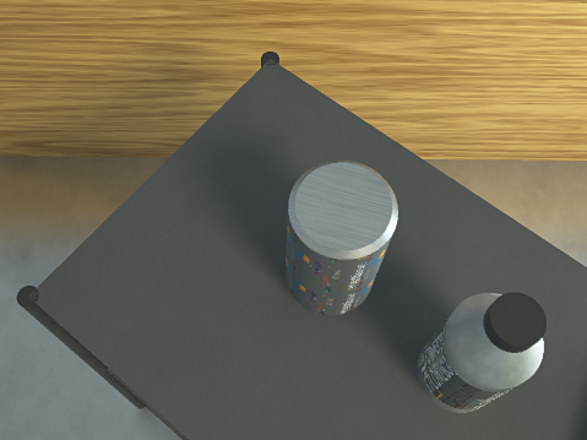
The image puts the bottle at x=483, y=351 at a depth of 374 millimeters.
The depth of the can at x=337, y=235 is 388 millimeters.
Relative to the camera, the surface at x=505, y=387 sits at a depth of 385 millimeters.
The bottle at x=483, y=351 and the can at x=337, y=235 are 103 millimeters apart.
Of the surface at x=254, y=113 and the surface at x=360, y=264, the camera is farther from the surface at x=254, y=113.
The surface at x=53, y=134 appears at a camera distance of 1013 millimeters.
